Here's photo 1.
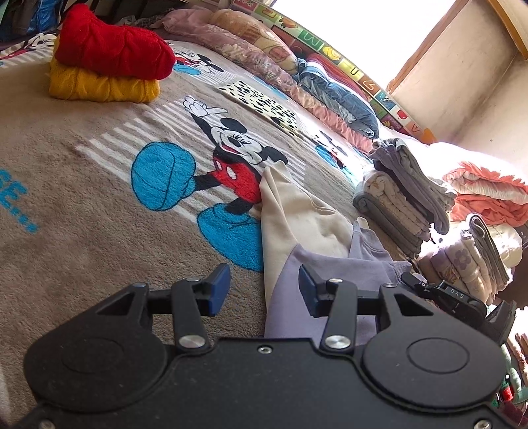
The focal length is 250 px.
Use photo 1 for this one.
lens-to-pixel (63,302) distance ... 11.4 cm
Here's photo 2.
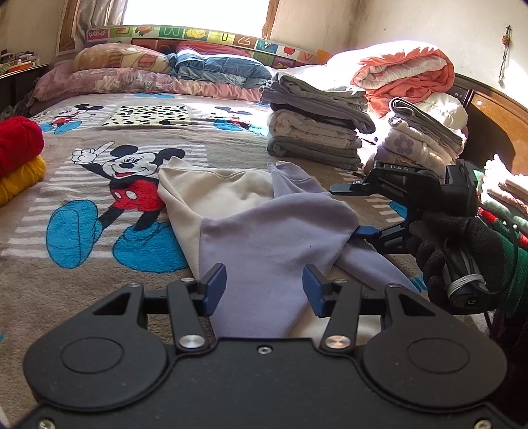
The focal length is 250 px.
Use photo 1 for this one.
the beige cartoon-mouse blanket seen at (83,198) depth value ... 17.3 cm
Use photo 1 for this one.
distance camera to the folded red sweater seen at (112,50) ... 22.9 cm
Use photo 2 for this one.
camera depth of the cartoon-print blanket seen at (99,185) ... 30.4 cm
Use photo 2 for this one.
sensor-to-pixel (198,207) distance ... 31.0 cm
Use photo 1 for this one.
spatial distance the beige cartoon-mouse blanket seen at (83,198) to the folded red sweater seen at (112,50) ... 21.9 cm
